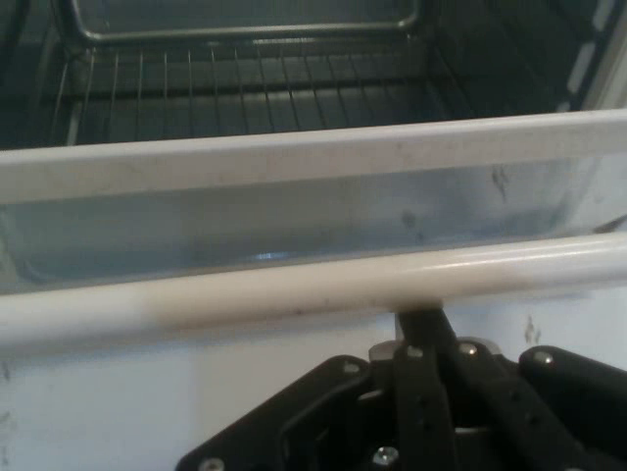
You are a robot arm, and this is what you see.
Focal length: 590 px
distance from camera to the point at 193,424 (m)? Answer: 0.394 m
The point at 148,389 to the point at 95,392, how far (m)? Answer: 0.035 m
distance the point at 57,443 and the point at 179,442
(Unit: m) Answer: 0.077 m
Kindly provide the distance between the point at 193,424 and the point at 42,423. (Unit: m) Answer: 0.097 m
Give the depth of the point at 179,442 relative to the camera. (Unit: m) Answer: 0.385 m
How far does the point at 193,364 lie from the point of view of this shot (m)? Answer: 0.423 m
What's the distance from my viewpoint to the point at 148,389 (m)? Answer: 0.409 m
